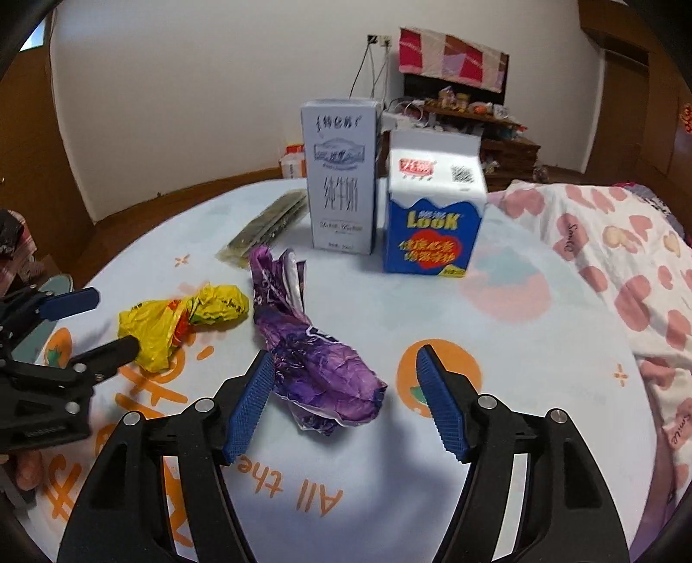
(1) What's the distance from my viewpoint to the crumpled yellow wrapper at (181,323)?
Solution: 15.9 centimetres
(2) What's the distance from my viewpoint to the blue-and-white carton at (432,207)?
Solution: 17.1 centimetres
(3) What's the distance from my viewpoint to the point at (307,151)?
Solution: 18.0 centimetres
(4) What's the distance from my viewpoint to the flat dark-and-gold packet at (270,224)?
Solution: 24.1 centimetres
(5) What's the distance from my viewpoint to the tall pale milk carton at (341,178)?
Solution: 18.9 centimetres
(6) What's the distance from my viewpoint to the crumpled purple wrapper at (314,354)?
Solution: 12.5 centimetres
